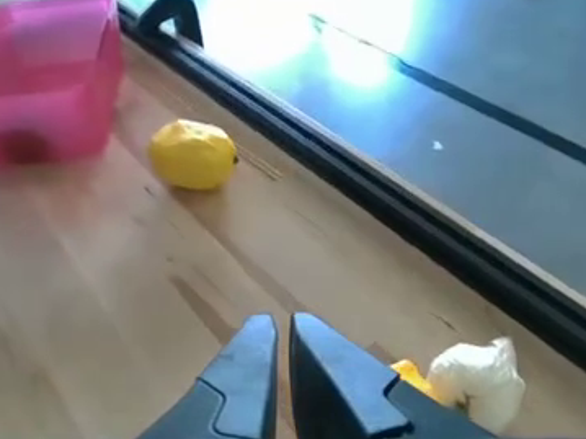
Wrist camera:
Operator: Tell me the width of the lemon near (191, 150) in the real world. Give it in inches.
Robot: 2.5 inches
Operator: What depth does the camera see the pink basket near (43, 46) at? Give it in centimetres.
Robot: 53.0 centimetres
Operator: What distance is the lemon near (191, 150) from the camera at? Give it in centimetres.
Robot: 37.2 centimetres
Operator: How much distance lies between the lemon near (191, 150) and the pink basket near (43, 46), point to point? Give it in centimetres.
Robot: 26.4 centimetres
